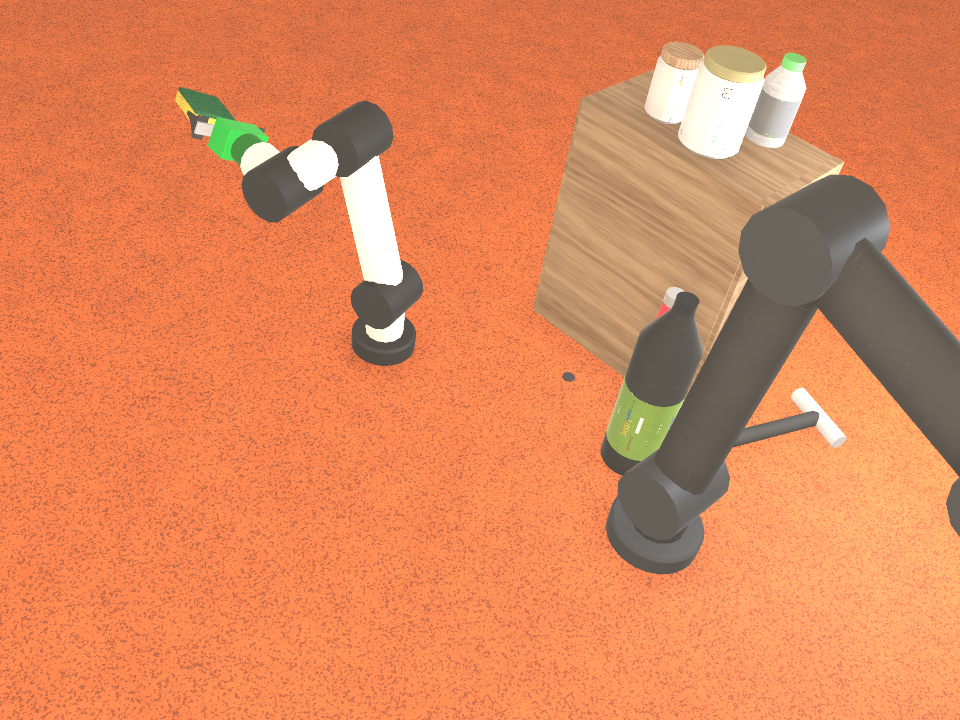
Length of the straight line joining the sponge at 202,105 and the bottle at 778,103?
Answer: 2.8 ft
Which is the far one, the sponge at 202,105 or the jar at 722,101?
Answer: the sponge
What is the range offset of the surface at 354,291 behind the surface at 795,269?
Answer: 1.7 ft
please estimate depth for the bottle at 778,103
Answer: 4.2 ft
depth of the surface at 283,71
Answer: 6.9 ft
Is the surface at 368,349 more in the foreground than the surface at 431,17?
Answer: yes
How far is it from the surface at 871,542 over to the jar at 722,101?
Answer: 2.2 ft
Need depth of the surface at 871,542 from the camera.
Answer: 4.4 ft
